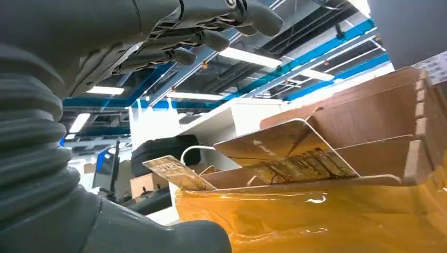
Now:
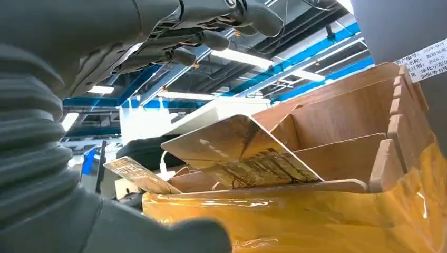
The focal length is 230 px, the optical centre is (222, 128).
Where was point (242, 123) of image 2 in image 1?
[297, 127]
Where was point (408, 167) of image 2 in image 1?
[435, 165]
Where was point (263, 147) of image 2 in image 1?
[311, 147]
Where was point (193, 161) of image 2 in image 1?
[239, 159]
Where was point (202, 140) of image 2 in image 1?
[255, 141]
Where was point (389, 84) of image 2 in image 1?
[411, 88]
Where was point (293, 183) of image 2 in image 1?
[331, 178]
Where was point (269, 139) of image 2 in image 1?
[318, 140]
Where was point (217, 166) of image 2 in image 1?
[262, 164]
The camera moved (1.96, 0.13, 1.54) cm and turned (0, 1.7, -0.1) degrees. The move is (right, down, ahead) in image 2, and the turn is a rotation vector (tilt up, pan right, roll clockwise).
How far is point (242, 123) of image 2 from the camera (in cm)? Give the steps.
Same point in image 1: (297, 127)
Lens distortion: small
Corrected for the turn = (297, 127) rotated by (0, -1.7, 0.1) degrees = (290, 127)
Disparity in x = 290 − 242 = 48 px
Pixels from centre = 290 − 222 = 68 px
Depth = (focal length × move right − pixels from centre × move ahead) ÷ disparity = (230 × 1.96 − 68 × 1.54) ÷ 48 = (450.8 − 104.72) ÷ 48 = 346.08 ÷ 48 = 7.2 cm
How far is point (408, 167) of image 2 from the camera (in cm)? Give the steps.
Same point in image 1: (435, 165)
Lens distortion: small
Corrected for the turn = (435, 165) rotated by (0, -1.7, 0.1) degrees = (423, 164)
Disparity in x = 423 − 408 = 15 px
Pixels from centre = 423 − 222 = 201 px
Depth = (focal length × move right − pixels from centre × move ahead) ÷ disparity = (230 × 1.96 − 201 × 1.54) ÷ 15 = (450.8 − 309.54) ÷ 15 = 141.26 ÷ 15 = 9.4 cm
